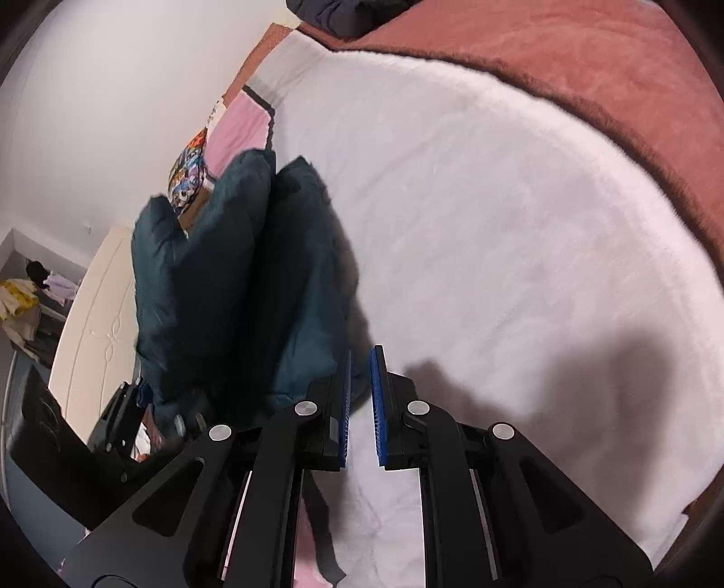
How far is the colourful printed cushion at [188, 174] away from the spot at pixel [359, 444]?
137.7 cm
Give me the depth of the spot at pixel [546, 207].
13.2 cm
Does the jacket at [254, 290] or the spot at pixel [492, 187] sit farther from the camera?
the jacket at [254, 290]
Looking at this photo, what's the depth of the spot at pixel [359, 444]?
14.6 cm
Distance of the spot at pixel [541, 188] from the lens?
13.7 cm
